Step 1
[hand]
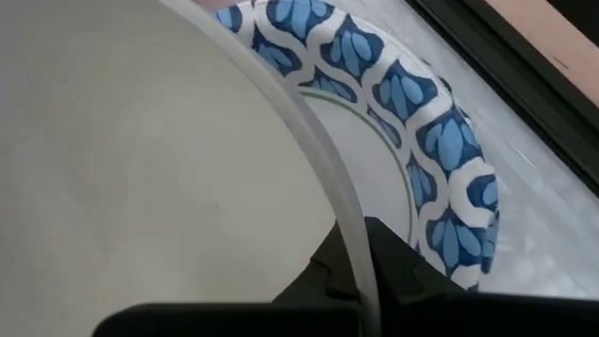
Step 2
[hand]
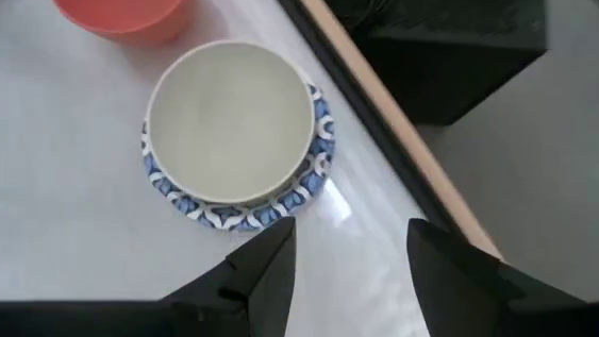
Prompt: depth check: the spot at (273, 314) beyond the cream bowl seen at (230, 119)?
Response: No

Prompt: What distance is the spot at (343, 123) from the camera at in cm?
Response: 39.7

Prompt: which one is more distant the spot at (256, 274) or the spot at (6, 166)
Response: spot at (6, 166)

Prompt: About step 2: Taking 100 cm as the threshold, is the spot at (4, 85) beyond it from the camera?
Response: No

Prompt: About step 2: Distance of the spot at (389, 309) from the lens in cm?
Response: 36.7

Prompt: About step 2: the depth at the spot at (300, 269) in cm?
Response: 37.9

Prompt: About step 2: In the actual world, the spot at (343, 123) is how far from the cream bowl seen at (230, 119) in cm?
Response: 12.6

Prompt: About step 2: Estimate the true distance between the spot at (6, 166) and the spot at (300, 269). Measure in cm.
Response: 36.4

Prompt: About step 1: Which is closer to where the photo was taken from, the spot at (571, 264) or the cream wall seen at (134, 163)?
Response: cream wall seen at (134, 163)

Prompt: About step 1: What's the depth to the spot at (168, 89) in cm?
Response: 11.7

